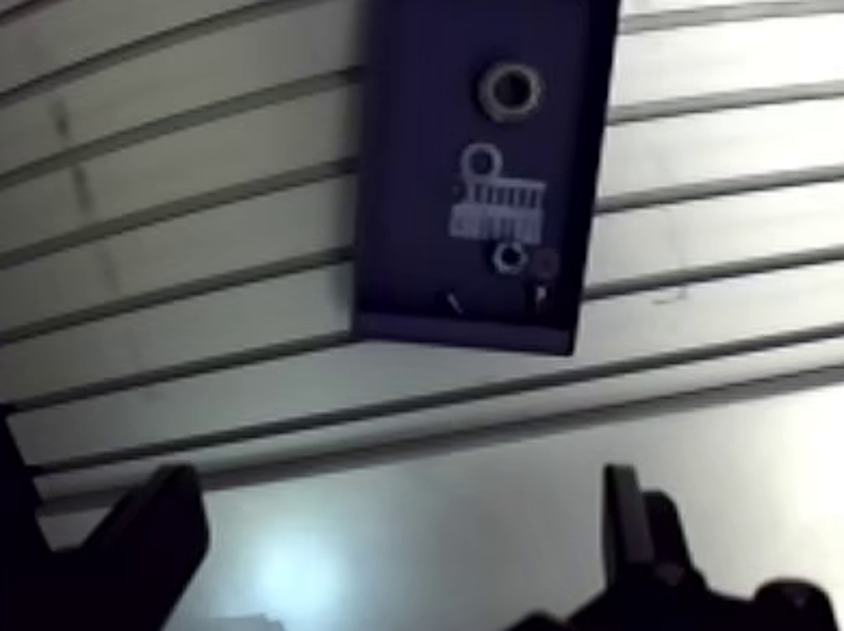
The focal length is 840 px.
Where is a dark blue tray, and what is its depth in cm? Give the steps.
Pixel: (471, 16)
Opposite edges: (363, 143), (598, 167)
Size in pixels = √((598 - 363)² + (167 - 143)²) = 236 px
True size ≈ 12.7 cm
Depth = focal length × true size / size in pixels = 840 × 12.7 / 236 = 45.2 cm
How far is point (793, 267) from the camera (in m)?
0.48
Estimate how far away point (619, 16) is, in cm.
42.3
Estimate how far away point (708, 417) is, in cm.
51.3
